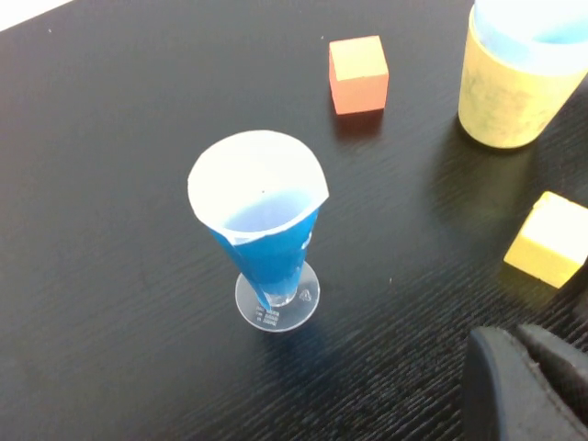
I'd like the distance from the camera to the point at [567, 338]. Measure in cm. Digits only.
32.6
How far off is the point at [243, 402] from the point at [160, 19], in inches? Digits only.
13.5
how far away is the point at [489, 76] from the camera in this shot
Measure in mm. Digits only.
338
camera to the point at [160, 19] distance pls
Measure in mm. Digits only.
492
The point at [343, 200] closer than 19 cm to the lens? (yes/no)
No.
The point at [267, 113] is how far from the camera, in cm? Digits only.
42.9
